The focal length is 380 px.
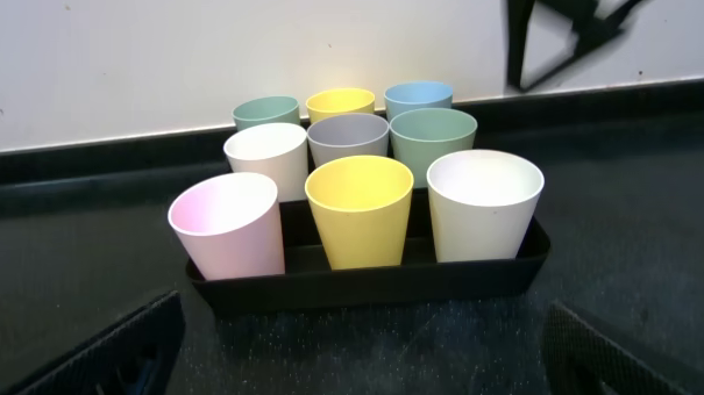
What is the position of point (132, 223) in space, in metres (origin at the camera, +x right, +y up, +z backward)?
(-0.259, -0.031, -0.435)

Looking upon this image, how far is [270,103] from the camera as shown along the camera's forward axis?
0.49 meters

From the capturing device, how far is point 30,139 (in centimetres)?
56.1

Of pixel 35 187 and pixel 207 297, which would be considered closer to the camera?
pixel 207 297

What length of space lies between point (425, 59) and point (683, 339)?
1.397 ft

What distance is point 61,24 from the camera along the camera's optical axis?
490 mm

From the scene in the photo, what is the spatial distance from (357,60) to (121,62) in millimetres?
331

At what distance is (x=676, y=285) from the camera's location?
0.29 meters

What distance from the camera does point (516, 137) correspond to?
543mm

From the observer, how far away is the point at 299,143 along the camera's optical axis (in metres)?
0.37

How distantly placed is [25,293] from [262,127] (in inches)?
10.89

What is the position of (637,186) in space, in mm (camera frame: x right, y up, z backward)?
(306, 12, -408)

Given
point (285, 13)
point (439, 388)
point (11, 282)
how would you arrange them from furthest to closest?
point (285, 13)
point (11, 282)
point (439, 388)

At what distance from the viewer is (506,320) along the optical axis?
278 millimetres

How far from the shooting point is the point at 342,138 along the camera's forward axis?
1.368 feet

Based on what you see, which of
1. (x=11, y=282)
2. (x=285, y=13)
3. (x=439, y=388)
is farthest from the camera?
(x=285, y=13)

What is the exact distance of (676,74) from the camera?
0.56 metres

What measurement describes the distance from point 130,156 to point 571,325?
2.004ft

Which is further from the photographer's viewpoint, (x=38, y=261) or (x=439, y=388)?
(x=38, y=261)

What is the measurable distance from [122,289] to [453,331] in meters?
0.29

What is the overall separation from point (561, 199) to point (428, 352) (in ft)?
0.80

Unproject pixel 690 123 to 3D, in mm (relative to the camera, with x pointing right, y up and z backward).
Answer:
(476, 104, -538)
